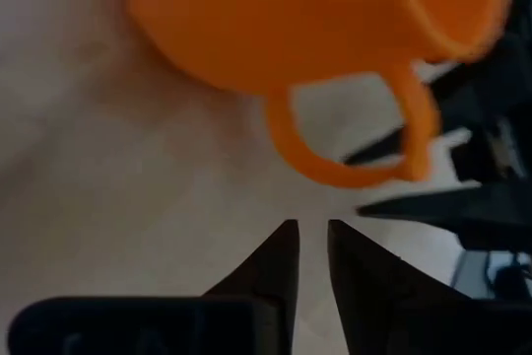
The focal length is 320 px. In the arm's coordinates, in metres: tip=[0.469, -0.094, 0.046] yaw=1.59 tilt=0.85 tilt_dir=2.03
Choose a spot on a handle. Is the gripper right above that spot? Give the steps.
Handle: pixel (352, 173)
Going straight down, the gripper lands at: (233, 222)
Gap right in the picture ≈ 0.013 m
Gap up in the picture ≈ 0.022 m
Picture right, in the arm's axes = (cos(yaw), sin(yaw)) = (cos(1.59), sin(1.59)) = (-0.019, 1.000)
Picture up, in the arm's axes = (-sin(yaw), cos(yaw)) = (-1.000, -0.019)
Move = gap right * picture right + gap up * picture up = 0.013 * (-0.019, 1.000) + 0.022 * (-1.000, -0.019) = (-0.022, 0.013) m
New position = tip + move = (0.469, -0.094) + (-0.022, 0.013) = (0.447, -0.081) m
Length of the move = sqrt((-0.022)^2 + 0.013^2) = 0.026 m
Lined up (within 0.02 m)? 0.026 >= 0.02, so no
